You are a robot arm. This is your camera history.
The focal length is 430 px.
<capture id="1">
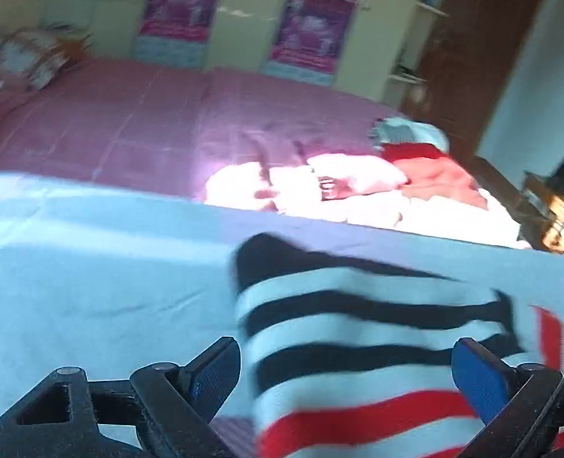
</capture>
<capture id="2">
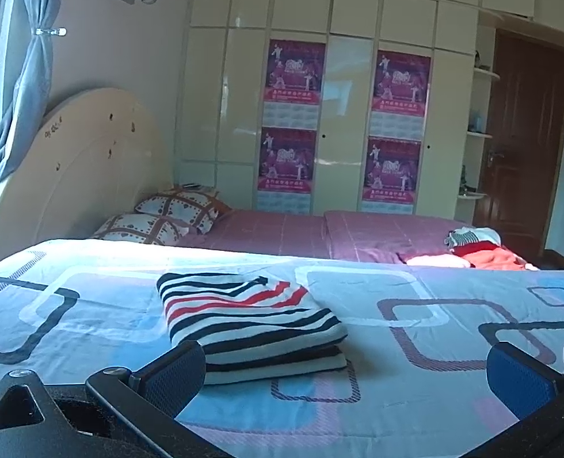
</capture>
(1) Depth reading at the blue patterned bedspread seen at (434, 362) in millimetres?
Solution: 551 millimeters
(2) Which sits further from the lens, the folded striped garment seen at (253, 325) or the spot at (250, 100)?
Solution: The spot at (250, 100)
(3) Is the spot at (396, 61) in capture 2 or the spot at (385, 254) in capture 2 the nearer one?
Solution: The spot at (385, 254) in capture 2
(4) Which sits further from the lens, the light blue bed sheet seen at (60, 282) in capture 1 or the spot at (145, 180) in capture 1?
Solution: The spot at (145, 180) in capture 1
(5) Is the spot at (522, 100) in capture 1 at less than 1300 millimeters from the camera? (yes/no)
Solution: No
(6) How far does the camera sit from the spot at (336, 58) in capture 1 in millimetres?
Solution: 2328 millimeters
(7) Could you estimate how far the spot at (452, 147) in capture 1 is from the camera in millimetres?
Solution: 3274 millimeters
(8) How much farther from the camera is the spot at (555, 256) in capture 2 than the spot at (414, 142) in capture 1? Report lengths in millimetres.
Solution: 1997 millimeters
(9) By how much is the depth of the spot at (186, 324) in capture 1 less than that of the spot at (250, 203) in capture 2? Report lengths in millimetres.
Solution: 2842 millimeters
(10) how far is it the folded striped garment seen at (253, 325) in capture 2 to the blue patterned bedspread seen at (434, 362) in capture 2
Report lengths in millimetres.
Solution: 254 millimeters
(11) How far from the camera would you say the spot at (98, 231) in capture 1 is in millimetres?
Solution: 300 millimeters
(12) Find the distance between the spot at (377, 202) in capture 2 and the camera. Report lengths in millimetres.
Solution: 3061 millimeters
